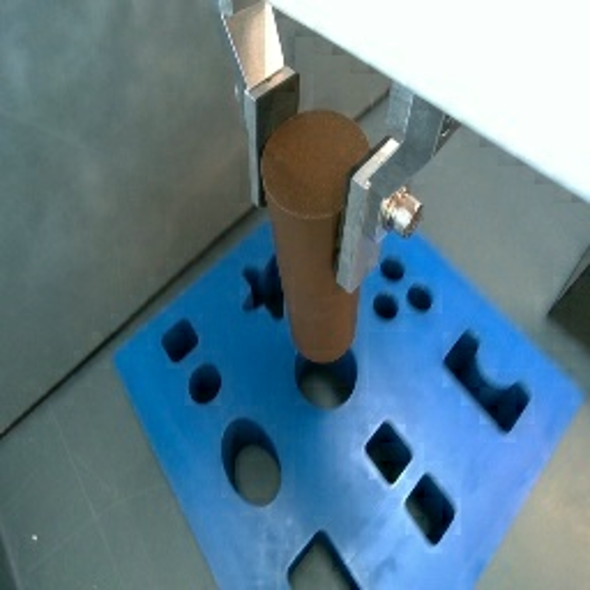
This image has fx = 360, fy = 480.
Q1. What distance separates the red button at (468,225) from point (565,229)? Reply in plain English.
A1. I'd need a view that shows the red button, and this one doesn't.

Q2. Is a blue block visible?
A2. yes

